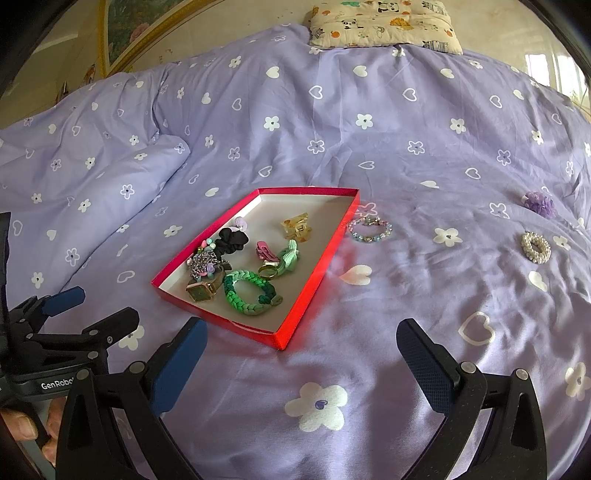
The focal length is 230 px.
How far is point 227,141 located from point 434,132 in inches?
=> Straight line: 22.4 in.
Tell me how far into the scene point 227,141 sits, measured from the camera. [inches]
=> I'd say 23.3 in.
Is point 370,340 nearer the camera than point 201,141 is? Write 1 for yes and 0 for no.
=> 1
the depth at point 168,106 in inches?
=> Around 23.8 in.
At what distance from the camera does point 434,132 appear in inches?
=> About 16.7 in.
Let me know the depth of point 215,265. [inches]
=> 11.4 in or so.
